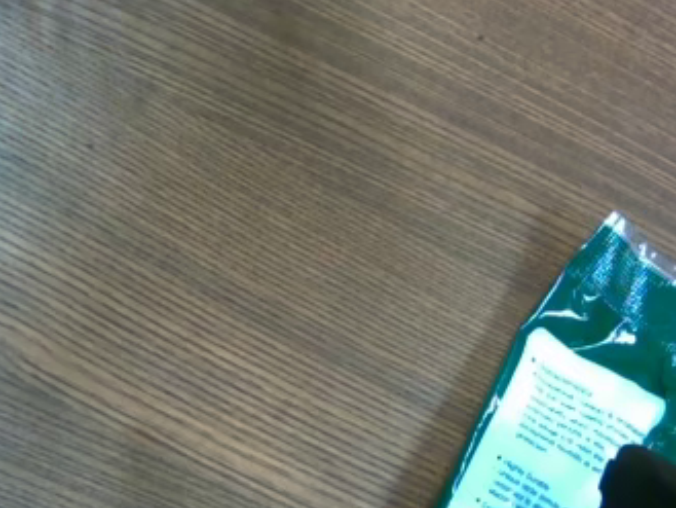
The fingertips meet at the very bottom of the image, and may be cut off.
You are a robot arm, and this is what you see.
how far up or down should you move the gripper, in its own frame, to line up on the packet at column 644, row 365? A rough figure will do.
6 cm down.
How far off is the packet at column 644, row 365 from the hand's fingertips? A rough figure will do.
19 cm.
